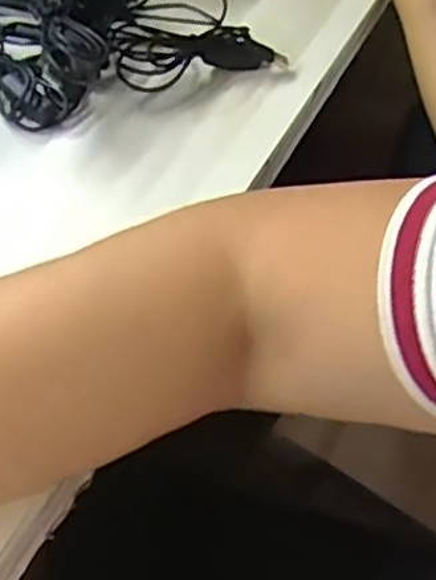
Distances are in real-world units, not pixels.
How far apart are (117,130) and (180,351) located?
0.236 meters

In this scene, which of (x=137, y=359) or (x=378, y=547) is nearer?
(x=137, y=359)

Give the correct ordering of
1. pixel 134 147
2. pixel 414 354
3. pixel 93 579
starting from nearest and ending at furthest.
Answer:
pixel 414 354
pixel 134 147
pixel 93 579

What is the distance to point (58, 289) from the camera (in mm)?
264

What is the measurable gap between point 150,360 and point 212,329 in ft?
0.080

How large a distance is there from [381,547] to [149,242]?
20.05 inches

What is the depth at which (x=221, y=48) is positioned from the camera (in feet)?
1.652

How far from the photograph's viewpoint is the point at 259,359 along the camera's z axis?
270mm

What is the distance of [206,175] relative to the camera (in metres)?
0.451

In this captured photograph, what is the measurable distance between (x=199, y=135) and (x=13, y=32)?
0.153 m

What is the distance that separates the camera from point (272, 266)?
254mm

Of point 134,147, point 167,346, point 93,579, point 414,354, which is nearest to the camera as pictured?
point 414,354

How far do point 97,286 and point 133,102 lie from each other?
0.831 feet

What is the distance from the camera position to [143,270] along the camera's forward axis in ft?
0.862

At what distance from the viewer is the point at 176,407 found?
0.284 meters

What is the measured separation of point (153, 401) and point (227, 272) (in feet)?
0.186

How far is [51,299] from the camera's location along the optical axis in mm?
261

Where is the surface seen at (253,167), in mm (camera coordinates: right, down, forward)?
(21, -73, 458)

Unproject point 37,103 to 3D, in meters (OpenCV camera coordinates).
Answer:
(-0.109, -0.113, 0.459)

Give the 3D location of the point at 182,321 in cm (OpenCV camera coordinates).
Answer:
(-1.2, 1.0, 25.9)

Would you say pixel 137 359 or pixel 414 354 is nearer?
pixel 414 354

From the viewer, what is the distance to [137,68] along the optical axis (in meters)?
0.476

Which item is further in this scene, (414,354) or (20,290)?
(20,290)
